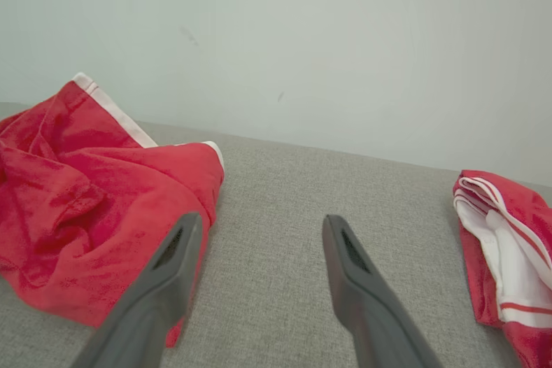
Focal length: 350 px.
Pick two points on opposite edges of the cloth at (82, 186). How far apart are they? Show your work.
Actual size ≈ 14.4 cm
Opposite edges: (22, 299), (122, 112)
Size in pixels = sqrt((122 - 22)^2 + (299 - 112)^2) = 212 px
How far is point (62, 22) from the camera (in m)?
0.611
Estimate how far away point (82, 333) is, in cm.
19.3
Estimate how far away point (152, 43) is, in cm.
59.4
